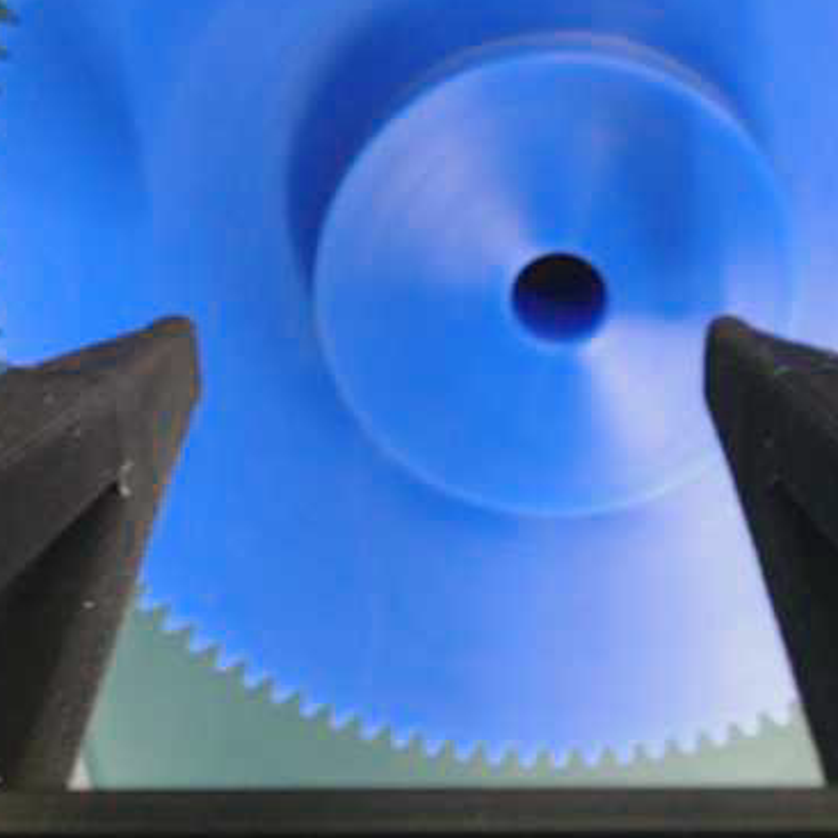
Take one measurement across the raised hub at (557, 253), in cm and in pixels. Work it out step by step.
Real size: about 6.3 cm
Edge pixels: (447, 491), (650, 54)
Apparent size = sqrt((650 - 447)^2 + (491 - 54)^2) = 482 px
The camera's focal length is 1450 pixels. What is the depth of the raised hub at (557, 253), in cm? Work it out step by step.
Depth = focal length * real size / apparent size = 1450 * 6.3 / 482 = 19.0 cm
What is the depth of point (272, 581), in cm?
20.8
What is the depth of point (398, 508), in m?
0.204
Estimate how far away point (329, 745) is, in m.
0.238
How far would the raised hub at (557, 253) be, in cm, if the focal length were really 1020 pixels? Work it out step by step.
Depth = focal length * real size / apparent size = 1020 * 6.3 / 482 = 13.3 cm
